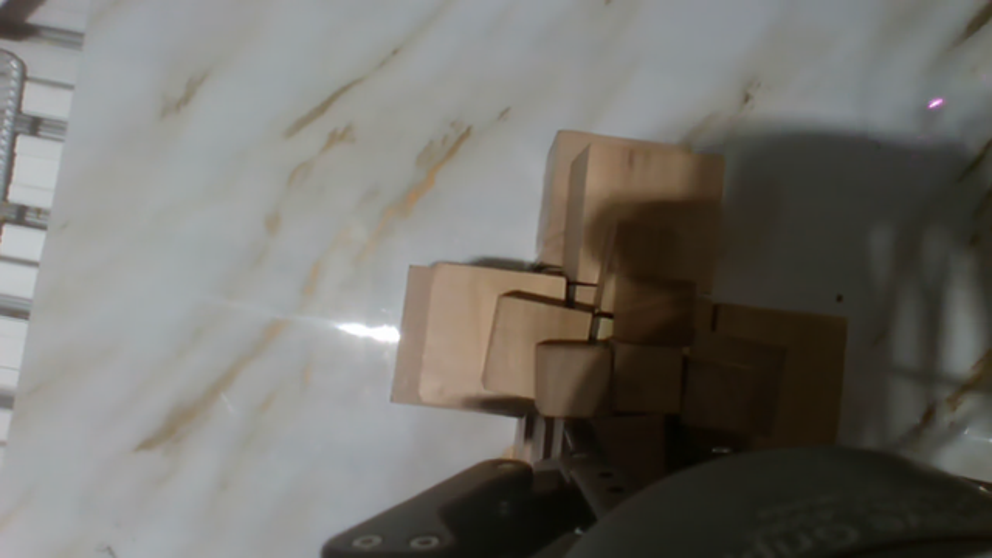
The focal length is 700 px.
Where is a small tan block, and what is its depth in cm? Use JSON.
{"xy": [574, 363], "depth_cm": 19.9}
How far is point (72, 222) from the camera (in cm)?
34.8
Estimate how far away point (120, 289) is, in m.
0.349
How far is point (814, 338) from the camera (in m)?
0.252
